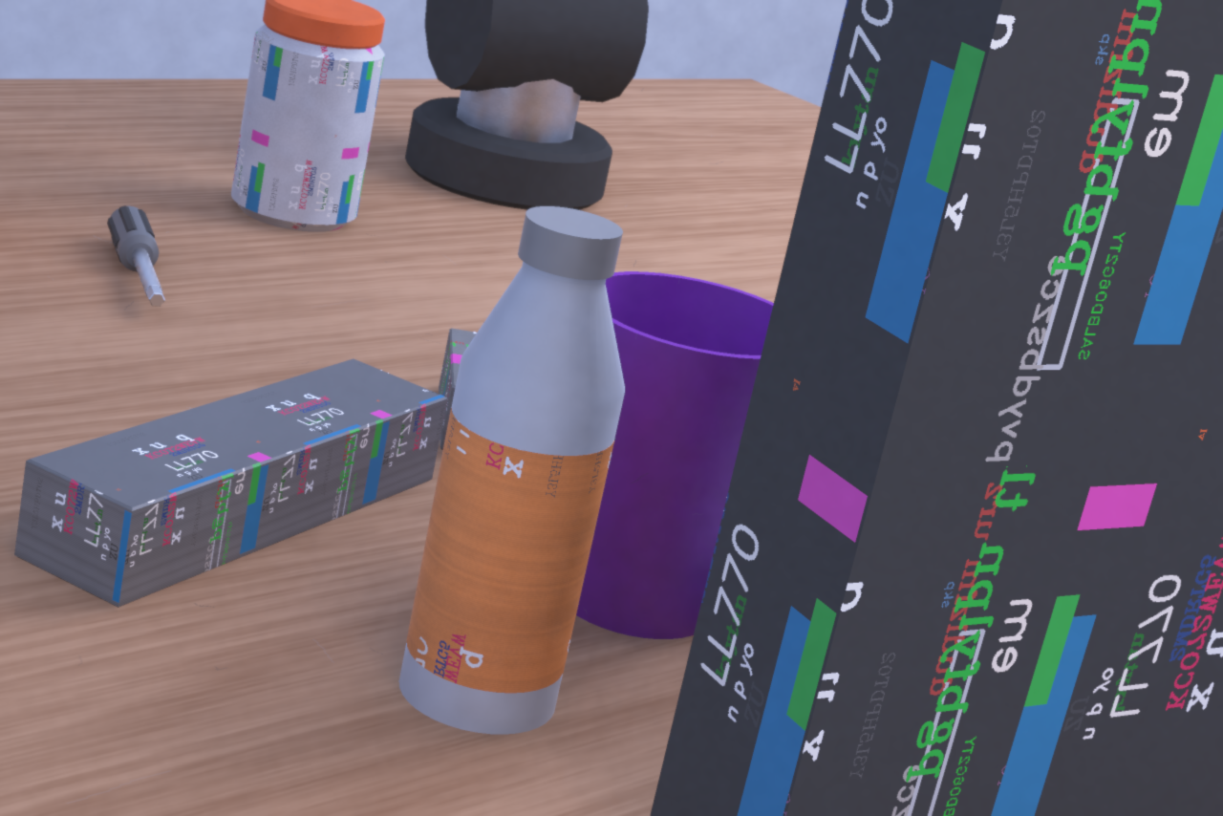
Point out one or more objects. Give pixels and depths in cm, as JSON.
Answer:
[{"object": "cup", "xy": [670, 447], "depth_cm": 75.8}, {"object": "box", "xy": [225, 479], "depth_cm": 76.0}]

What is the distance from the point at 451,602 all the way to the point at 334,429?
145 millimetres

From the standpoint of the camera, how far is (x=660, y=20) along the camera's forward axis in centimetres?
346.8

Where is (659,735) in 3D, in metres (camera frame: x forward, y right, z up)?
(0.728, 0.016, -0.107)

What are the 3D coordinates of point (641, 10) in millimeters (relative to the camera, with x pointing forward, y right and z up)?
(1286, 17, 229)

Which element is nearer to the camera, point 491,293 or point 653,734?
point 653,734

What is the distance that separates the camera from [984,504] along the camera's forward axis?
573 millimetres

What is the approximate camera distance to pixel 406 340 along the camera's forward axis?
1.036 m

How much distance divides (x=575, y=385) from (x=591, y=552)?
0.131m

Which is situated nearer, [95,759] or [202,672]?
[95,759]

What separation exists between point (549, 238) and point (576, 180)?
0.637 metres

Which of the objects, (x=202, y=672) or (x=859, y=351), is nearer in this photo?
(x=859, y=351)

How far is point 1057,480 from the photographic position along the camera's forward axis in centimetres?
58.4

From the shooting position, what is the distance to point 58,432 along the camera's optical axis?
0.856 m

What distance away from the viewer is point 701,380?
746mm

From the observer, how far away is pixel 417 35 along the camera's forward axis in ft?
11.152

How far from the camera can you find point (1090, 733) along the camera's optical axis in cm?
63.5

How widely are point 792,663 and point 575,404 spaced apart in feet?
0.415
